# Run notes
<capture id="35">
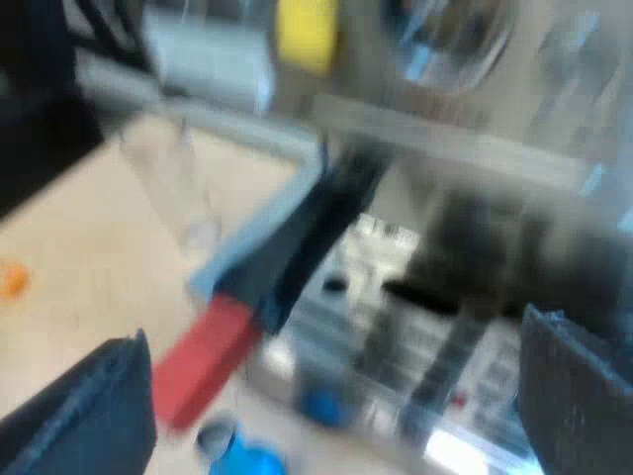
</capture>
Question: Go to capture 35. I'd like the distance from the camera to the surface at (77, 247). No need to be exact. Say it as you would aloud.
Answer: Sixty centimetres

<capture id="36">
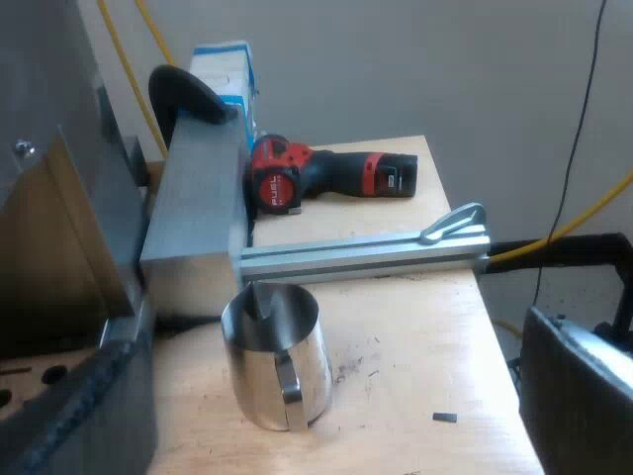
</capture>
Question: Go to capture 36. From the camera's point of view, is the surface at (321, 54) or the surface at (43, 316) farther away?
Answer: The surface at (321, 54)

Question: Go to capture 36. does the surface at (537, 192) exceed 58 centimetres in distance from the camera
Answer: Yes

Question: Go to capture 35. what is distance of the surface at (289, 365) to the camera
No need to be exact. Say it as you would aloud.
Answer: Forty centimetres

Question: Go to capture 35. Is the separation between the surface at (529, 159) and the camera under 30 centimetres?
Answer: Yes

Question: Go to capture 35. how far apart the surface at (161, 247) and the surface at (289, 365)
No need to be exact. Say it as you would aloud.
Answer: Twenty-three centimetres

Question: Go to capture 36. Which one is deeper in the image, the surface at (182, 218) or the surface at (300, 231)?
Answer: The surface at (300, 231)

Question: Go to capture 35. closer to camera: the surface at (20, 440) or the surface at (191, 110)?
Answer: The surface at (20, 440)

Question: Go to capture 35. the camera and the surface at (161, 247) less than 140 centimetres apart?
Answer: Yes

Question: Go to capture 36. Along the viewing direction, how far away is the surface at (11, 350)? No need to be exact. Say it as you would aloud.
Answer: Forty-eight centimetres

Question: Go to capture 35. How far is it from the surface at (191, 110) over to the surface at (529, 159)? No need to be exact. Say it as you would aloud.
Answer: Fifty-nine centimetres

